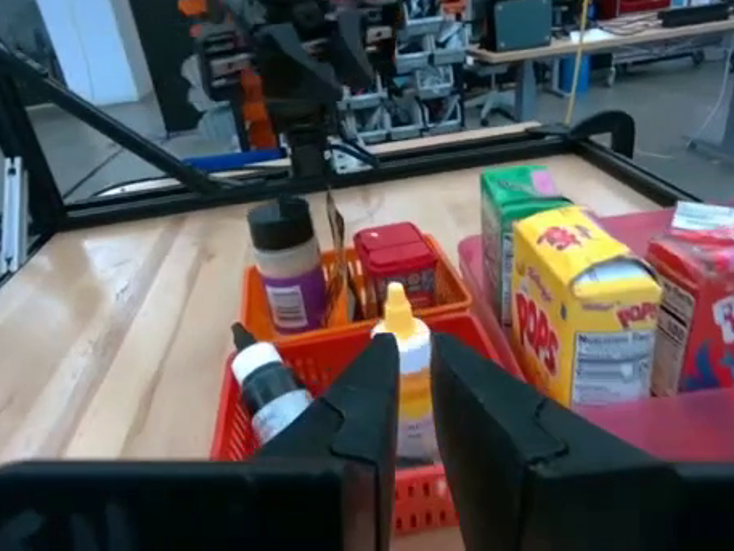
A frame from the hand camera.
the jar at (288, 262) left-right relation to gripper = left
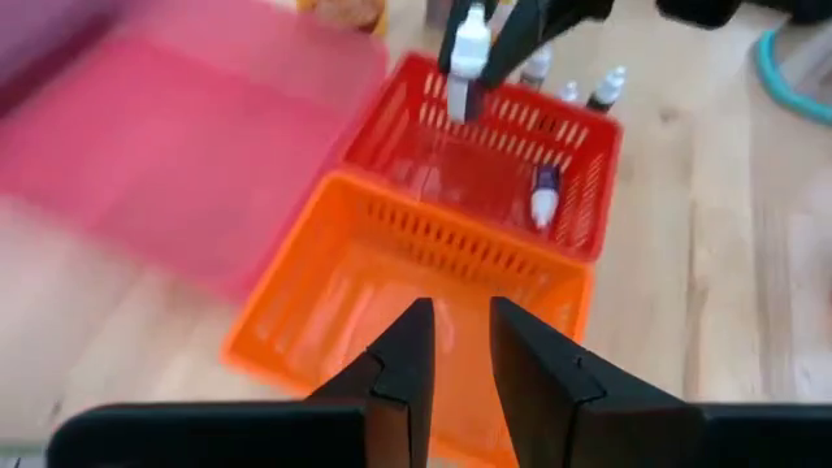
the orange basket at (391, 281) left-right relation to gripper = left
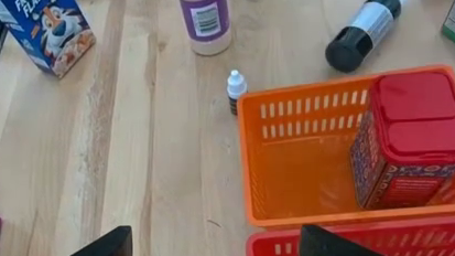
the red-lidded container at (409, 135) left-right relation to gripper = right
